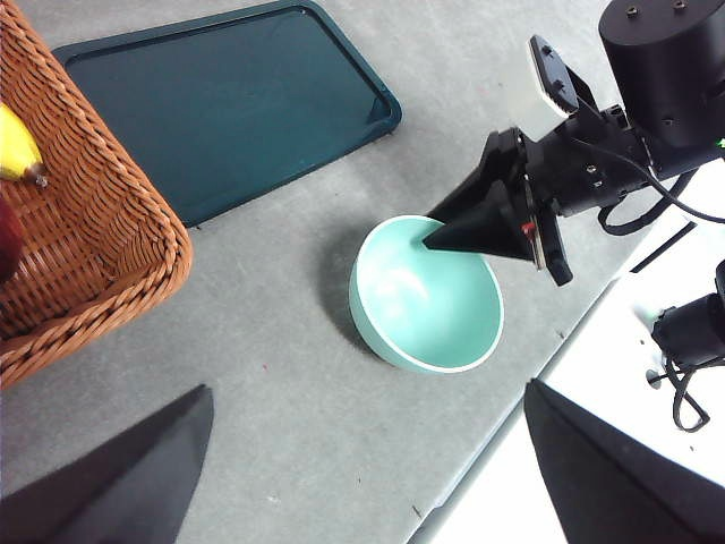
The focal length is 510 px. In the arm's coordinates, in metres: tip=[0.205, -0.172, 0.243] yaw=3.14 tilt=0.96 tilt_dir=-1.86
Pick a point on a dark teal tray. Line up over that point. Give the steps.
Dark teal tray: at (228, 102)
Going straight down, the gripper lands at: (231, 512)
Error right in the image ≈ -0.046 m
Error up in the image ≈ 0.298 m
Image right, in the arm's axes = (cos(yaw), sin(yaw)) = (cos(3.14), sin(3.14)) = (-1.000, 0.002)
Image up, in the arm's axes = (-sin(yaw), cos(yaw)) = (-0.002, -1.000)
Move = error right * image right + error up * image up = -0.046 * (-1.000, 0.002) + 0.298 * (-0.002, -1.000) = (0.045, -0.298) m
Target = tip + move = (0.205, -0.172) + (0.045, -0.298) = (0.250, -0.470) m
Distance to move = sqrt(0.045^2 + (-0.298)^2) = 0.301 m
Lined up before the move (within 0.02 m)? 0.301 >= 0.02, so no
